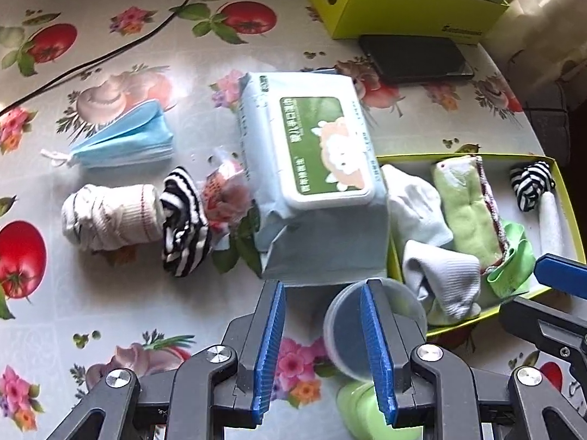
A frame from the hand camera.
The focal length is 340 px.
Prompt: Which way, right or left in the camera view, would the striped sock at [183, 224] need to slide to close the horizontal gap with the wipes pack? Format: JSON
Response: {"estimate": "right"}

Prompt: Nudge the striped sock at [183, 224] a little leftward in the picture: are the wipes pack and the striped sock at [183, 224] then closer together or further apart? Format: JSON
Response: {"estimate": "further apart"}

Prompt: If I add a logo on one half, which half makes it overlap the rolled white sock at [112, 218], left or right? Format: JSON
Response: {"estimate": "left"}

Prompt: After rotating the image 360 degrees, does the rolled white sock at [112, 218] appear to the left of the small pink packet at [227, 194]? Format: JSON
Response: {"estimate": "yes"}

